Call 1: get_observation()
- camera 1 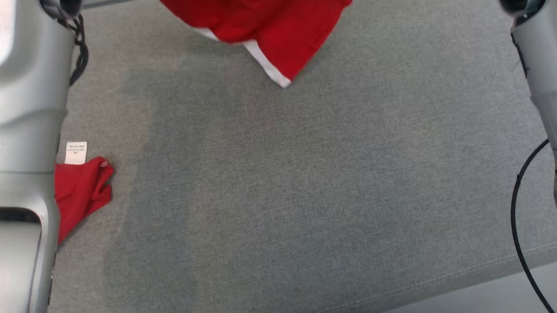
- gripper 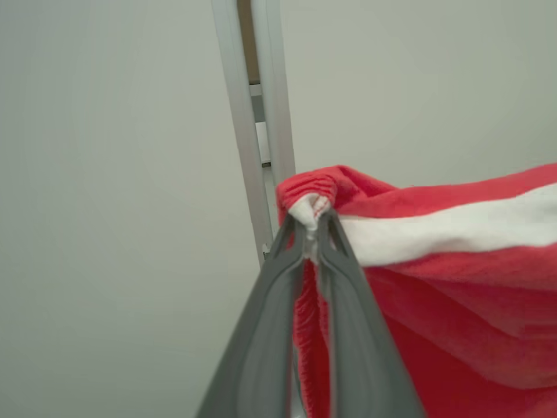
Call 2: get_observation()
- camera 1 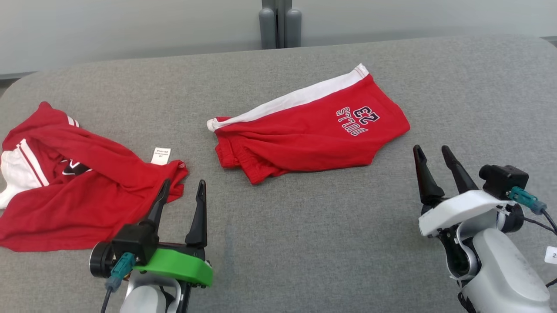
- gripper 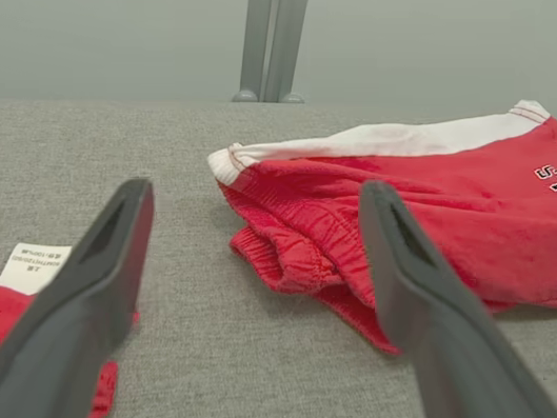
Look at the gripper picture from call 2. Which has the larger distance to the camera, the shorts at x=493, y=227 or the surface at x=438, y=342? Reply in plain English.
I think the shorts at x=493, y=227.
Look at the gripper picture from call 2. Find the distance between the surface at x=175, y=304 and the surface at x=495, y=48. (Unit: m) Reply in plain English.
My estimate is 0.732 m.
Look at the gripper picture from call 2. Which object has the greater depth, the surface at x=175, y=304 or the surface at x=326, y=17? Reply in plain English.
The farther one is the surface at x=326, y=17.
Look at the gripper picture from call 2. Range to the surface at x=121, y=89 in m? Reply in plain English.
The camera is 0.691 m from the surface at x=121, y=89.
